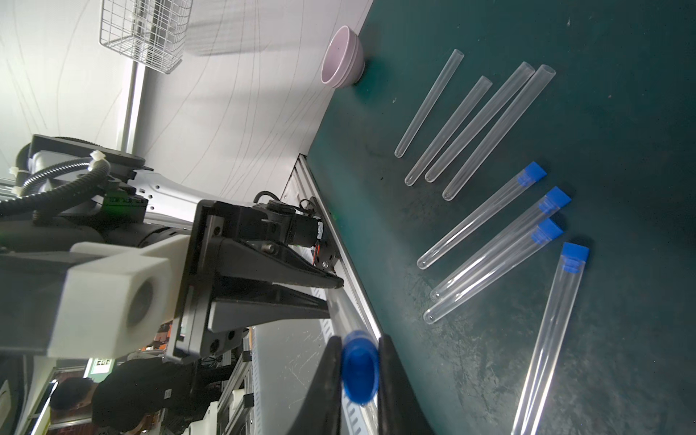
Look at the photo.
What's the z-distance of the surface at <152, 34> from the camera?
46.7 cm
Give the depth of the surface at <521, 26> relative to the camera.
26.6 cm
Which has the larger depth value, the surface at <501, 32> or the surface at <501, 372>?
The surface at <501, 32>
If you measured straight from the surface at <237, 257> to the surface at <587, 342> with a ruler, what would you get?
25.2 cm
Which is nearer to us in this shot, the surface at <237, 257> or the surface at <546, 148>?
The surface at <237, 257>
Along the viewing direction, how far away is the surface at <587, 342>?
17.6 cm
